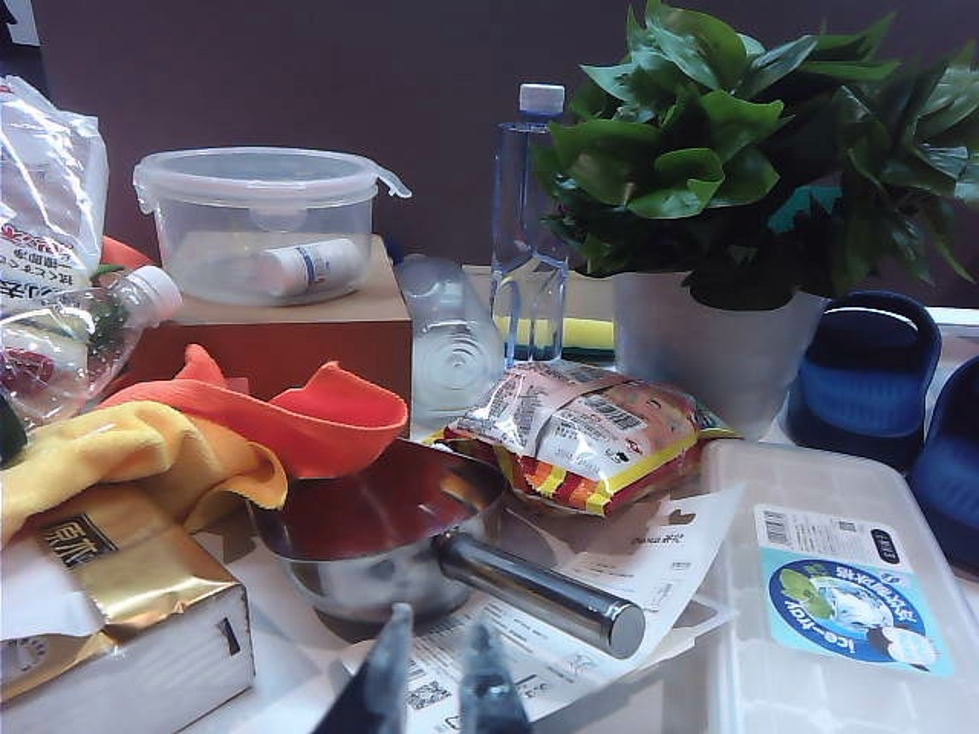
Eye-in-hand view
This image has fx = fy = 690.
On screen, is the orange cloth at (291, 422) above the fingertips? Yes
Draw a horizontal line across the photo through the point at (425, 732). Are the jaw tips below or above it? Above
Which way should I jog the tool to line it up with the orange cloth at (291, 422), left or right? Left
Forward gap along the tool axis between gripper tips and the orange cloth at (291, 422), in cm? 23.9 centimeters
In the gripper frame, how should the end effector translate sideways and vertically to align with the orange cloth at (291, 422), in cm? 10.8 centimeters left and 14.1 centimeters down
